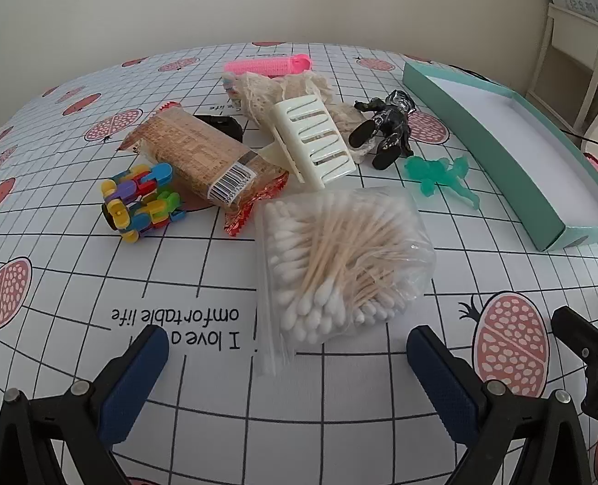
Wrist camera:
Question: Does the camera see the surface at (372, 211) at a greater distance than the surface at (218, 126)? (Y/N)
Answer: N.

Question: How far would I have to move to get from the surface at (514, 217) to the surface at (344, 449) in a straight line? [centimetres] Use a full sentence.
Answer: Going straight from the surface at (514, 217) to the surface at (344, 449) covers 19.5 cm.

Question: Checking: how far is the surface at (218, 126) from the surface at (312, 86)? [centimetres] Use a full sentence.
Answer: Measured point to point, the surface at (218, 126) and the surface at (312, 86) are 6.9 cm apart.

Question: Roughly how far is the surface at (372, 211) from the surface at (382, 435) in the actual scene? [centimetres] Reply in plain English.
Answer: Straight-line distance, the surface at (372, 211) to the surface at (382, 435): 9.6 cm.

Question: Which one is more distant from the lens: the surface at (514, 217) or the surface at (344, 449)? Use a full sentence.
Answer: Of the surface at (514, 217) and the surface at (344, 449), the one with the larger depth is the surface at (514, 217).

